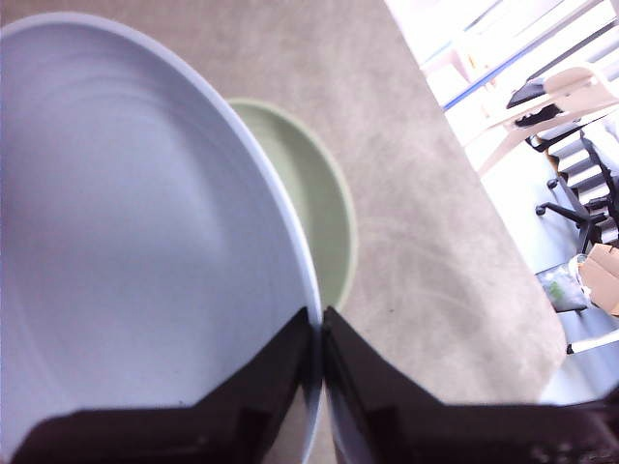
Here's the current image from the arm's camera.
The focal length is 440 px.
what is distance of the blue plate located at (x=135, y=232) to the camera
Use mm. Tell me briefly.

Depth: 161 mm.

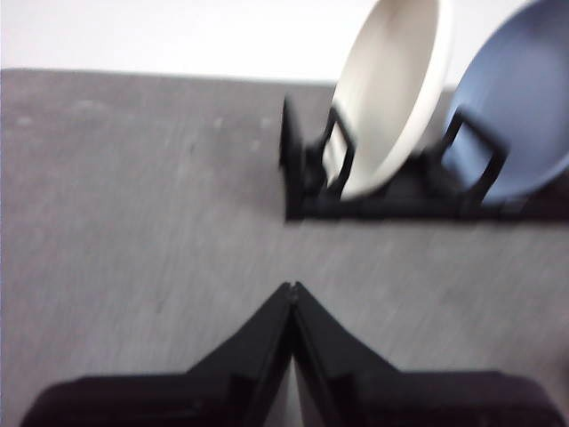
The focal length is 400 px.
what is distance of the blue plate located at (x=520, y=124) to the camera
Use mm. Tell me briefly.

Depth: 416 mm.

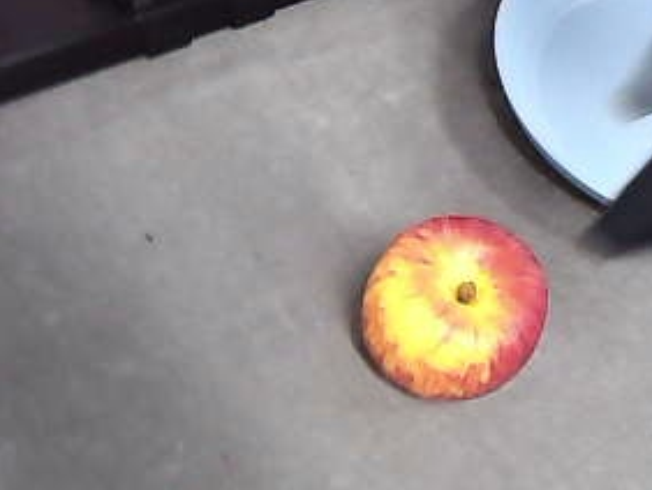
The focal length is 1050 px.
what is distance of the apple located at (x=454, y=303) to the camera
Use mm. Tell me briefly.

Depth: 432 mm.

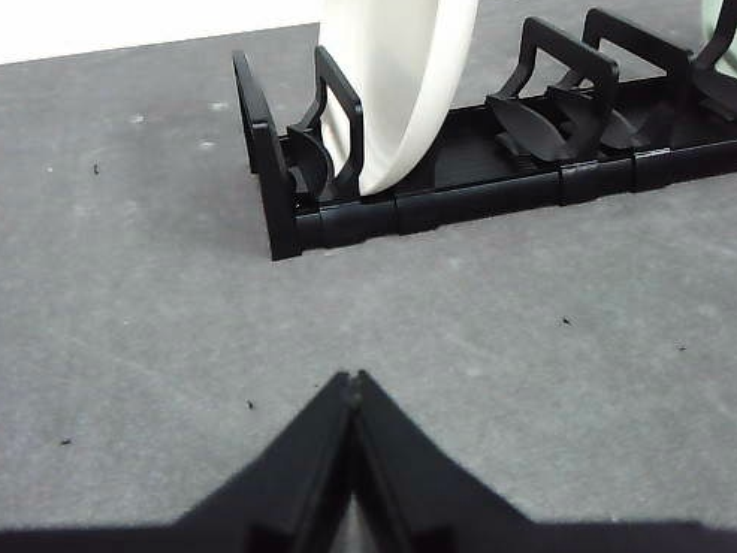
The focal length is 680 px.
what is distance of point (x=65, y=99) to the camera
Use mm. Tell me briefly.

Depth: 559 mm.

